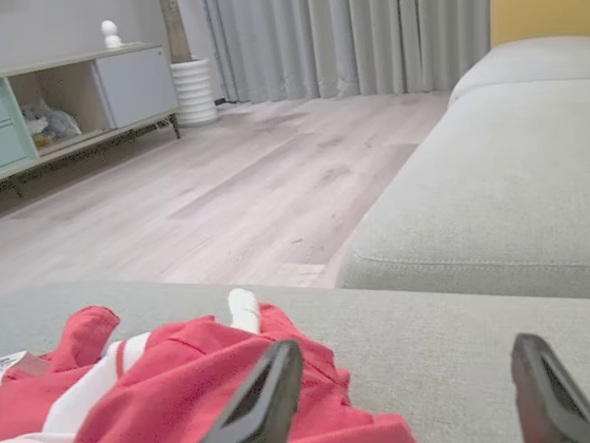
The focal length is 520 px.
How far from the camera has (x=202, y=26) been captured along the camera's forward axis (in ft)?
13.677

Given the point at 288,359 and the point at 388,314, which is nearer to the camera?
the point at 288,359

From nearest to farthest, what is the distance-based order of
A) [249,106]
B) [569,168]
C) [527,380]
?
1. [527,380]
2. [569,168]
3. [249,106]

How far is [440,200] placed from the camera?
0.685 metres

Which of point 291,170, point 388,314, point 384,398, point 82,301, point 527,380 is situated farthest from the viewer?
point 291,170

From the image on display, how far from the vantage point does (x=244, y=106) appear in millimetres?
4103

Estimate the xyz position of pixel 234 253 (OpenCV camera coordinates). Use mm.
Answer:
(-173, 98, 1588)

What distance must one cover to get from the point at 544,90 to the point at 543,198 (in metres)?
0.777

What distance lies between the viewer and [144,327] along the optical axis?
1.550 ft

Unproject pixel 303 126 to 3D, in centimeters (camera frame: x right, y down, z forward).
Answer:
(6.3, -53.3, 316.1)

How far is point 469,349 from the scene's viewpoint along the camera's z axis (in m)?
0.341

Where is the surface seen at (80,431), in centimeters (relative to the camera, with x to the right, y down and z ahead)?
(-7.2, 7.1, 18.0)

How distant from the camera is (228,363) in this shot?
20.0 centimetres

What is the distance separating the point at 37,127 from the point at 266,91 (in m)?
1.870

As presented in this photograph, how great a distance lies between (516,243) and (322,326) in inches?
11.01

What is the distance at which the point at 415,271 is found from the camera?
1.946 feet

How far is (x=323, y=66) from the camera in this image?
3.957m

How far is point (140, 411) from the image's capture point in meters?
0.180

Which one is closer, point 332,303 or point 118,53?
point 332,303

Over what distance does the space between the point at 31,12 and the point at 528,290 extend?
2.997m

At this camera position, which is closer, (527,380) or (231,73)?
(527,380)

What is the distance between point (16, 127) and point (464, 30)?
259.5 centimetres

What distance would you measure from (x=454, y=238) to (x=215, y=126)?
3.059 meters
